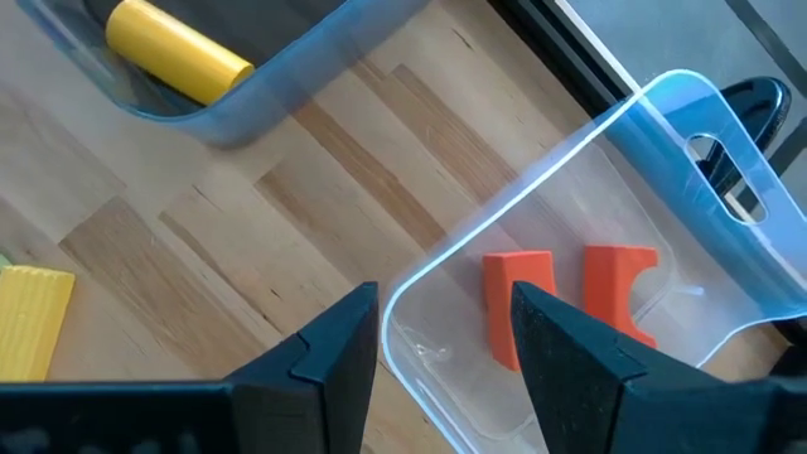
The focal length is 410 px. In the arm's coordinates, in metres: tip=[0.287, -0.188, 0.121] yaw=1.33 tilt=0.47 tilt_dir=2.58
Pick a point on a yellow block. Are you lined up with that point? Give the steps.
Yellow block: pixel (34, 288)
Where the gripper would land: (392, 279)
Offset right in the image ≈ -0.175 m
Offset up in the image ≈ -0.003 m
Image right, in the arm's axes = (cos(yaw), sin(yaw)) = (cos(1.33), sin(1.33)) = (0.238, 0.971)
Image up, in the arm's axes = (-sin(yaw), cos(yaw)) = (-0.971, 0.238)
Move = offset right × image right + offset up × image up = -0.175 × (0.238, 0.971) + (-0.003) × (-0.971, 0.238) = (-0.039, -0.171) m
New position = tip + move = (0.287, -0.188) + (-0.039, -0.171) = (0.248, -0.359) m
Distance to move = √((-0.039)² + (-0.171)²) = 0.175 m
Lined up (within 0.02 m)? 0.175 ≥ 0.02, so no
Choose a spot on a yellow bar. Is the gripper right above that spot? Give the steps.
Yellow bar: pixel (155, 42)
Where the gripper would land: (392, 279)
Offset right in the image ≈ -0.123 m
Offset up in the image ≈ 0.118 m
Image right, in the arm's axes = (cos(yaw), sin(yaw)) = (cos(1.33), sin(1.33)) = (0.238, 0.971)
Image up, in the arm's axes = (-sin(yaw), cos(yaw)) = (-0.971, 0.238)
Move = offset right × image right + offset up × image up = -0.123 × (0.238, 0.971) + 0.118 × (-0.971, 0.238) = (-0.144, -0.091) m
New position = tip + move = (0.287, -0.188) + (-0.144, -0.091) = (0.143, -0.279) m
Distance to move = √((-0.144)² + (-0.091)²) = 0.170 m
Lined up (within 0.02 m)? 0.170 ≥ 0.02, so no
